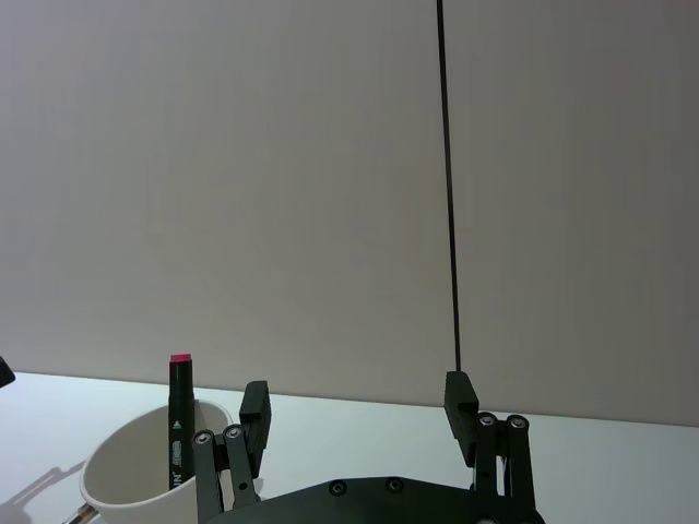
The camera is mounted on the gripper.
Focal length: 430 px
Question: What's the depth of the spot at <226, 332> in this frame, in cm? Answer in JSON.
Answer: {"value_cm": 48.4}

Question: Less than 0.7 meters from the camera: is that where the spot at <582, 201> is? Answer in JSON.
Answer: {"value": true}

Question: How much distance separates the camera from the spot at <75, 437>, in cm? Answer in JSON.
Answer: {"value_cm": 47.8}

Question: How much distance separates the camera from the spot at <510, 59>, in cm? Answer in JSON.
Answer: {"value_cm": 30.0}

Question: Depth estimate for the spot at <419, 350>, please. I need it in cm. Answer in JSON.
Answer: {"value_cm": 41.5}

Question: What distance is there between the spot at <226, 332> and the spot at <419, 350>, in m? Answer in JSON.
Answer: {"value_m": 0.217}

